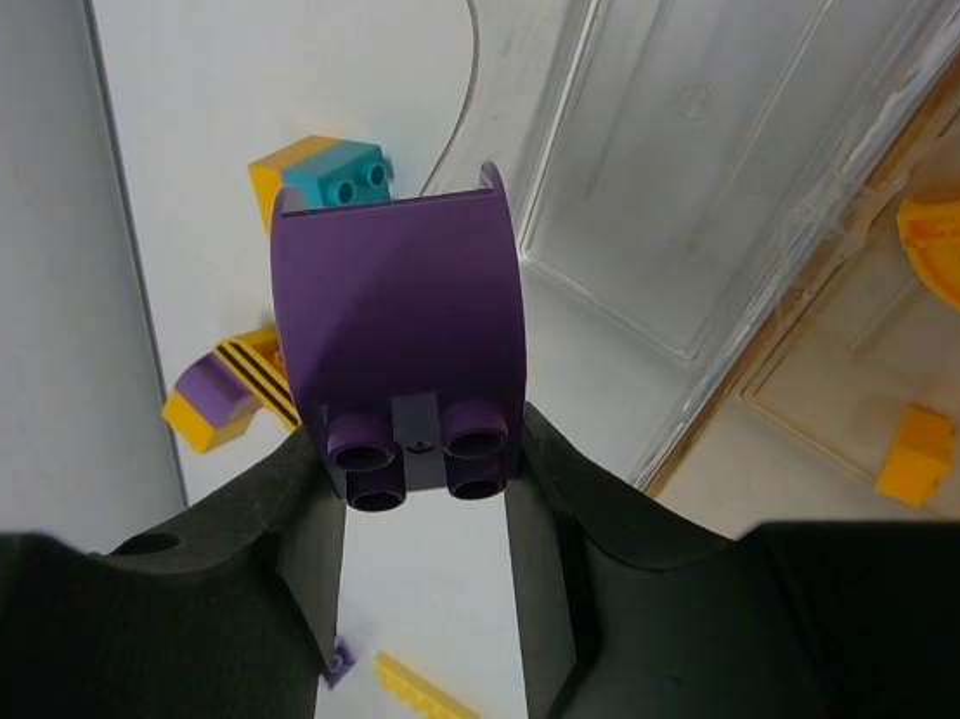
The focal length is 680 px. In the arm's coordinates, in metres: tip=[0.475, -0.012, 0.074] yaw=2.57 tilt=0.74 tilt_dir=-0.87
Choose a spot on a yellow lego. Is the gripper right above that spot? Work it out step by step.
Yellow lego: pixel (922, 449)
Going straight down, the gripper lands at: (620, 251)
Offset right in the picture ≈ 0.086 m
Offset up in the picture ≈ -0.014 m
Picture right, in the arm's axes = (cos(yaw), sin(yaw)) = (cos(2.57), sin(2.57)) = (-0.841, 0.541)
Picture up, in the arm's axes = (-sin(yaw), cos(yaw)) = (-0.541, -0.841)
Move = offset right × picture right + offset up × picture up = 0.086 × (-0.841, 0.541) + (-0.014) × (-0.541, -0.841) = (-0.065, 0.058) m
Goal = tip + move = (0.475, -0.012) + (-0.065, 0.058) = (0.410, 0.046) m
Distance to move = √((-0.065)² + 0.058²) = 0.087 m
Lined up (within 0.02 m)? 0.087 ≥ 0.02, so no
